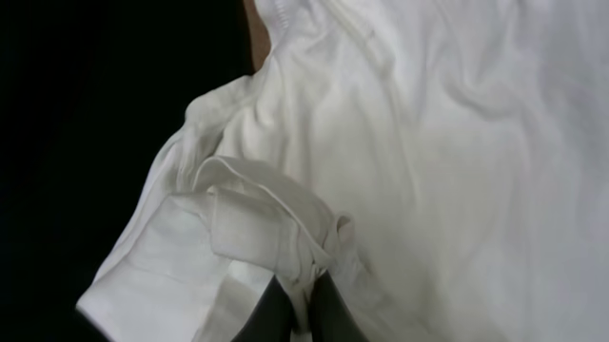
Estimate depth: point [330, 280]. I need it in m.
Around 0.081m
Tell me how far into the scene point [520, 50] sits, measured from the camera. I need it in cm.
Around 22.3cm
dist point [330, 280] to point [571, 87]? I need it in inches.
Around 10.2in
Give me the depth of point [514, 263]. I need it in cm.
Around 22.3cm
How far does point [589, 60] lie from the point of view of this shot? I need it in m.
Around 0.229m
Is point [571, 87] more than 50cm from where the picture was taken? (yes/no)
No
